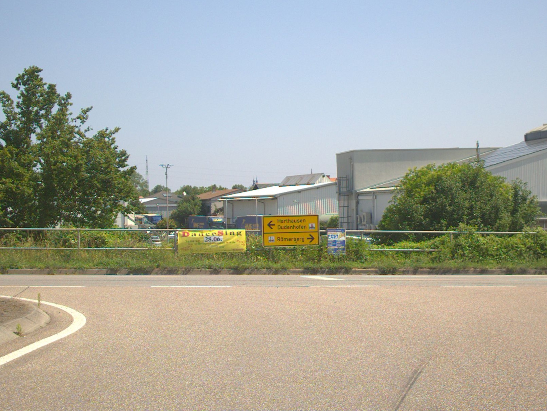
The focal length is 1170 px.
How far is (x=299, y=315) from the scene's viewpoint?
635 inches

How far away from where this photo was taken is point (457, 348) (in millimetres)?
12039

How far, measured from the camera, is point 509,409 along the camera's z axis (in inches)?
331

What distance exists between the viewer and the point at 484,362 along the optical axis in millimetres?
10952

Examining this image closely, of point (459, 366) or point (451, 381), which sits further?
point (459, 366)

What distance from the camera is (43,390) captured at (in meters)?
9.37

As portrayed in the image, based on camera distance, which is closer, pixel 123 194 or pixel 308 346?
pixel 308 346

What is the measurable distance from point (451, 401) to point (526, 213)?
42076 millimetres

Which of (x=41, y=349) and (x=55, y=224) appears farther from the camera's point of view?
(x=55, y=224)

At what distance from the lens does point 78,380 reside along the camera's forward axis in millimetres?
9912

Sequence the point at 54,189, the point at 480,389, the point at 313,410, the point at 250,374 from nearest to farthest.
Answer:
the point at 313,410 → the point at 480,389 → the point at 250,374 → the point at 54,189

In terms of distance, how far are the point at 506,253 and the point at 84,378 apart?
29545 millimetres

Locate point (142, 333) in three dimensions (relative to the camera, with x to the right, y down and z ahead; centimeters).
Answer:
(-153, 148, 1372)

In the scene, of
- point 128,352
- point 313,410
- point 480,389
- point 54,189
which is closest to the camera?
point 313,410

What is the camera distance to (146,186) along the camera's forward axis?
4225cm

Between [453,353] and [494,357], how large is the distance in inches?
17.7

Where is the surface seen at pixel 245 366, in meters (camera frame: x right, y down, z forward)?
(-0.25, 1.46, 10.74)

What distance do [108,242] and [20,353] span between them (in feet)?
86.8

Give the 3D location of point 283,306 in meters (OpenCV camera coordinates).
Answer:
(0.15, 1.53, 17.87)

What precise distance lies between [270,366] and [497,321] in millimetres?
5470

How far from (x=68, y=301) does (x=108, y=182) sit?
20567mm

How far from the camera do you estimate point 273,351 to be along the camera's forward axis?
38.8 ft

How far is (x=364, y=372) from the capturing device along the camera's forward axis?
10.2 m
